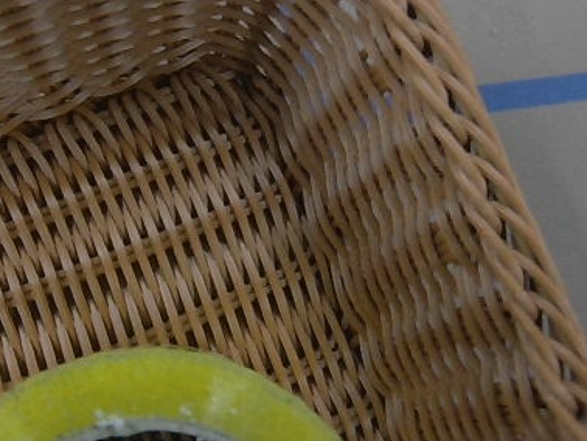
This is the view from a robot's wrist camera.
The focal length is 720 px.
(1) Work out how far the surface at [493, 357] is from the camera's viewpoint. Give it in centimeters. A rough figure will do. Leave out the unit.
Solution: 18
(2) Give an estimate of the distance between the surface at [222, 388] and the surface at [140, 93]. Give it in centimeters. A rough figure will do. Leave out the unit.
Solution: 10
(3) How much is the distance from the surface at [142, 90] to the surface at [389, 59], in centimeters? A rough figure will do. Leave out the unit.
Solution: 8
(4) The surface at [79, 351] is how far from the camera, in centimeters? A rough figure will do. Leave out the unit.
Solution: 21
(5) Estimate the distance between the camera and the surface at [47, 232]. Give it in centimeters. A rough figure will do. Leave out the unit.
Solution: 21
